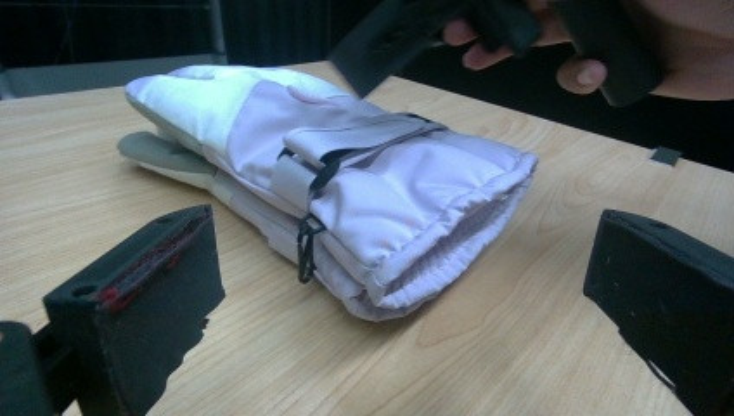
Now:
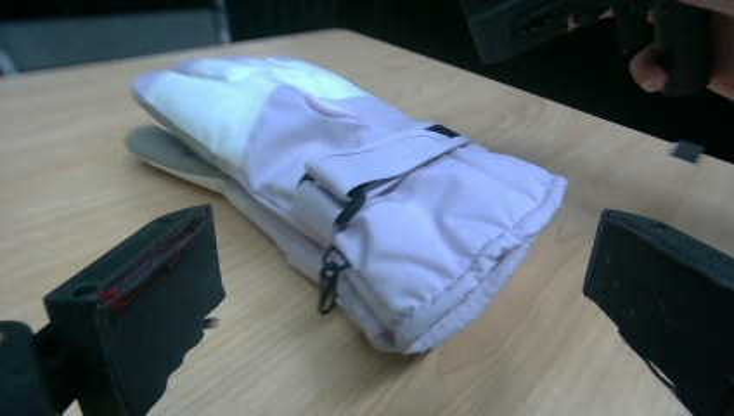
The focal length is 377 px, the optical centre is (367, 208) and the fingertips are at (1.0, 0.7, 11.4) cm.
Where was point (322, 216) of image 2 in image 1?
[298, 184]
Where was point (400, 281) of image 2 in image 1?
[371, 233]
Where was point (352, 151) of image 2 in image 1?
[328, 129]
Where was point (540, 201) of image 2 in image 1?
[510, 169]
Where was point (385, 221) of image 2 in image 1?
[358, 184]
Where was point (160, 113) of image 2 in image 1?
[150, 109]
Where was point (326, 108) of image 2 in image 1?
[306, 96]
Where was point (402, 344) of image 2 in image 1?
[374, 294]
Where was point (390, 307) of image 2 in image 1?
[361, 258]
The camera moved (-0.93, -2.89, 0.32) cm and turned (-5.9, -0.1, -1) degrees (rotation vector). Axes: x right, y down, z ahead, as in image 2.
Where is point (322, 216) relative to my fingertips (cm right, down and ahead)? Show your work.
In image 1: (298, 184)
Lens distortion: small
With the camera's turn undone = (298, 184) rotated by (5.9, 0.1, 1) degrees = (299, 143)
Parallax in y = 143 - 216 = -73 px
Pixels from centre = 143 - 208 = -65 px
Depth = (focal length * move down - pixels from centre * move ahead) / parallax = (377 * (-2.89) - (-65) * 0.32) / (-73) = (-1089.53 - (-20.8)) / (-73) = -1068.73 / (-73) = 14.6 cm
Right of the camera = (x - centre x) * depth / focal length = (322 - 367) * 14.6 / 377 = -1.7 cm
Down from the camera = (y - centre y) * depth / focal length = (216 - 208) * 14.6 / 377 = 0.3 cm
Offset = (right, down, depth) - fingertips = (-1.7, 0.3, 14.6) - (1.0, 0.7, 11.4) = (-2.7, -0.4, 3.2) cm
Between the fingers? no
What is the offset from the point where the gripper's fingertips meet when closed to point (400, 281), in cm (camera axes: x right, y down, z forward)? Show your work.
In image 1: (371, 233)
Lens distortion: small
With the camera's turn undone = (371, 233) rotated by (5.9, 0.1, 1) degrees = (372, 194)
Parallax in y = 194 - 281 = -87 px
Pixels from centre = 194 - 208 = -14 px
Depth = (focal length * move down - pixels from centre * move ahead) / parallax = (377 * (-2.89) - (-14) * 0.32) / (-87) = (-1089.53 - (-4.48)) / (-87) = -1085.05 / (-87) = 12.5 cm
Right of the camera = (x - centre x) * depth / focal length = (400 - 367) * 12.5 / 377 = 1.1 cm
Down from the camera = (y - centre y) * depth / focal length = (281 - 208) * 12.5 / 377 = 2.4 cm
Offset = (right, down, depth) - fingertips = (1.1, 2.4, 12.5) - (1.0, 0.7, 11.4) = (0.1, 1.7, 1.1) cm
Between the fingers? no
